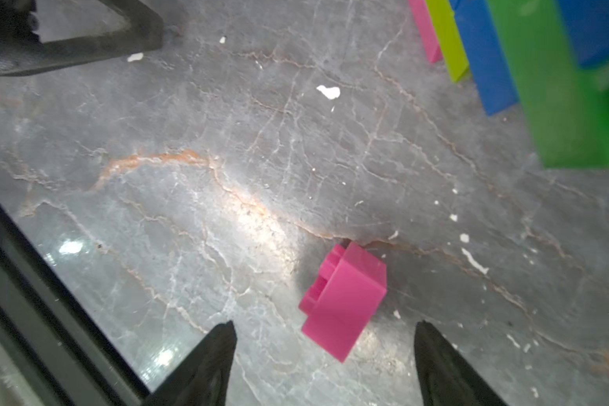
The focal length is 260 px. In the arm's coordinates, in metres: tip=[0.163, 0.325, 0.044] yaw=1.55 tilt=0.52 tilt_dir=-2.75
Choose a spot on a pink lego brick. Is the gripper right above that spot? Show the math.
Pink lego brick: pixel (344, 296)
Spot straight below the gripper: (329, 331)
Offset right in the picture ≈ 0.006 m
Offset up in the picture ≈ 0.013 m
Picture right, in the arm's axes = (cos(yaw), sin(yaw)) = (cos(1.55), sin(1.55)) = (0.021, 1.000)
Picture up, in the arm's axes = (-sin(yaw), cos(yaw)) = (-1.000, 0.021)
Move = offset right × picture right + offset up × picture up = 0.006 × (0.021, 1.000) + 0.013 × (-1.000, 0.021) = (-0.013, 0.006) m
New position = tip + move = (0.163, 0.325) + (-0.013, 0.006) = (0.150, 0.331) m
Distance to move = √((-0.013)² + 0.006²) = 0.014 m
Lined up (within 0.02 m)? 0.014 < 0.02, so yes
